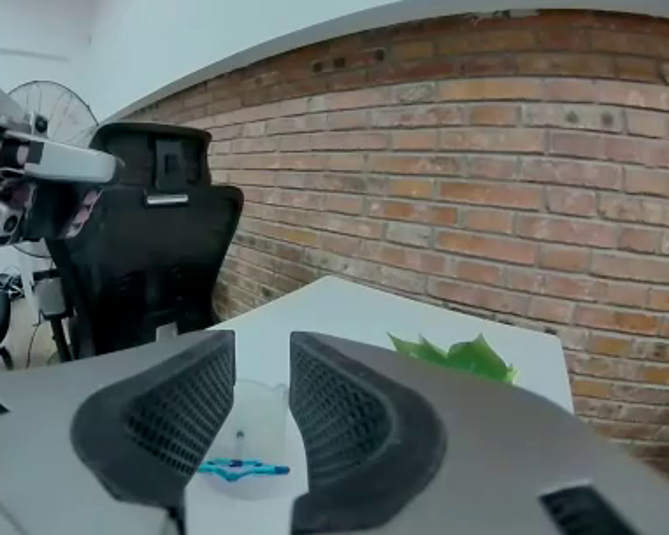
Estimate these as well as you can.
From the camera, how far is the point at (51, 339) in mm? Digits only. 1134
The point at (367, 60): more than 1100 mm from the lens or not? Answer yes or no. no
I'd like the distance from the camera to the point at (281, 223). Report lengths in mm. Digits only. 885
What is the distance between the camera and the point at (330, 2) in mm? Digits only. 466
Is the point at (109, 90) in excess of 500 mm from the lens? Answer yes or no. yes
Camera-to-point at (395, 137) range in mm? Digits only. 647
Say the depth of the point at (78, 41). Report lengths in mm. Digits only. 1146
